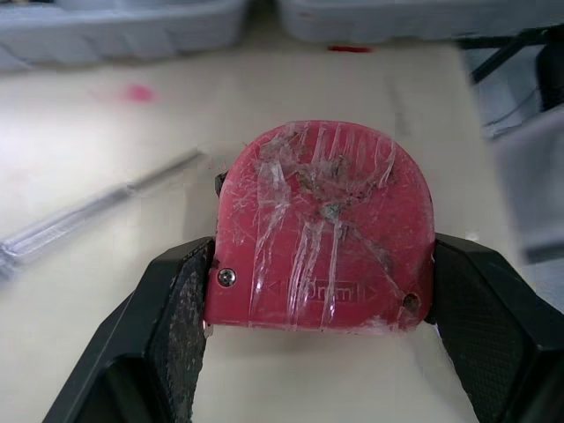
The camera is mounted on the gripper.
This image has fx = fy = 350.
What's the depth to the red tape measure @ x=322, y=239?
Around 8.6 cm

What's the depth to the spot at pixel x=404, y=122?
Around 12.6 cm

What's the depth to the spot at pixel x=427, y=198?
Around 9.1 cm

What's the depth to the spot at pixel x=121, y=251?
Around 10.7 cm

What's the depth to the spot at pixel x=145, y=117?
Around 12.2 cm

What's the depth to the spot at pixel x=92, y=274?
Around 10.5 cm

